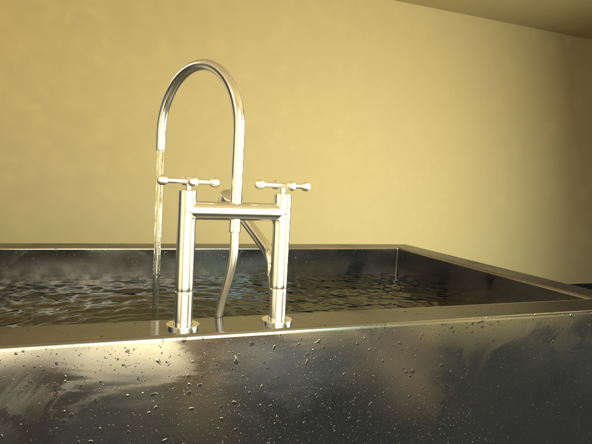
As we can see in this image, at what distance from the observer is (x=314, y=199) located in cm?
451

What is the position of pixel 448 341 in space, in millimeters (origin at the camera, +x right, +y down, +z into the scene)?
(292, 245, 983)

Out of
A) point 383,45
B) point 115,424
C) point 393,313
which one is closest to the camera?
point 115,424

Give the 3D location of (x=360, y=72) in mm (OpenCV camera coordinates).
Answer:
(575, -1263, 4571)

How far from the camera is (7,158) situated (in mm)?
3647

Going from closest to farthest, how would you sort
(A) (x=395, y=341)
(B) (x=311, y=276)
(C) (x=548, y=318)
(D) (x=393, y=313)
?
(A) (x=395, y=341)
(D) (x=393, y=313)
(C) (x=548, y=318)
(B) (x=311, y=276)

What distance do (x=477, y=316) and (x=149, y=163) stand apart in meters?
3.39

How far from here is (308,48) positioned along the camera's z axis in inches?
172

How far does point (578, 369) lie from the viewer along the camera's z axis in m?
1.11

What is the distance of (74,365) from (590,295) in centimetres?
119

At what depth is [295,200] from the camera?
4.45 meters

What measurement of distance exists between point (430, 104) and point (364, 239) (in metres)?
1.43

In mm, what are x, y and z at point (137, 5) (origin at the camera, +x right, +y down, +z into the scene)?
(-1194, -1576, 3872)

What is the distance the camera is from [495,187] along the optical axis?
17.1ft

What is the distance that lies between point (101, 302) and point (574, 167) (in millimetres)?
5517

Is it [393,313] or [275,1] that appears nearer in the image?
[393,313]

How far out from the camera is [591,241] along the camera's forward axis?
5.74 metres

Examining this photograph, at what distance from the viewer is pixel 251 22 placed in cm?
419

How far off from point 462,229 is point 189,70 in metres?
4.58

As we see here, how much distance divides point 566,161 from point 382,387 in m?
5.41

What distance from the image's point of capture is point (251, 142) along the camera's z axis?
4271 millimetres

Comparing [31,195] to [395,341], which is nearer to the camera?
[395,341]

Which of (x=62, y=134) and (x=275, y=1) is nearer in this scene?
(x=62, y=134)
